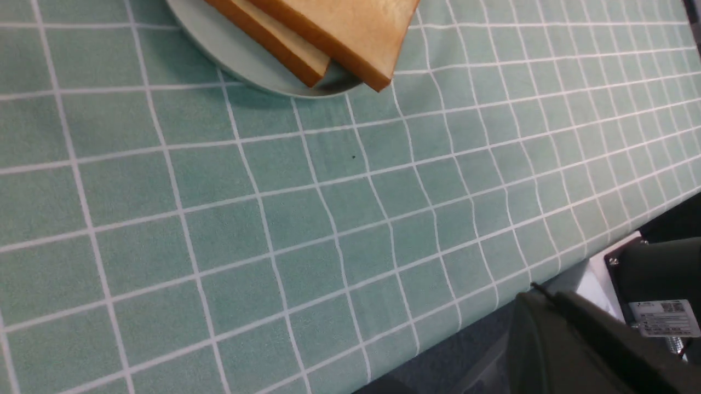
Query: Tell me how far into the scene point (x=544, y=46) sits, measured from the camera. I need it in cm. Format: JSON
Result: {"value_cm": 53.9}
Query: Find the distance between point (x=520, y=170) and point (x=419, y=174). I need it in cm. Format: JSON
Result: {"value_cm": 12.6}
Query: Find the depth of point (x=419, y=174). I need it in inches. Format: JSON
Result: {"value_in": 16.2}
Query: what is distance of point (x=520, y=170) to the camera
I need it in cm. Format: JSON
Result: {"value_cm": 48.0}
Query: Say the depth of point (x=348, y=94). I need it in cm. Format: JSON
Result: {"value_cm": 38.8}
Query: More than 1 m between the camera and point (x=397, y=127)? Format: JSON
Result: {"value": false}
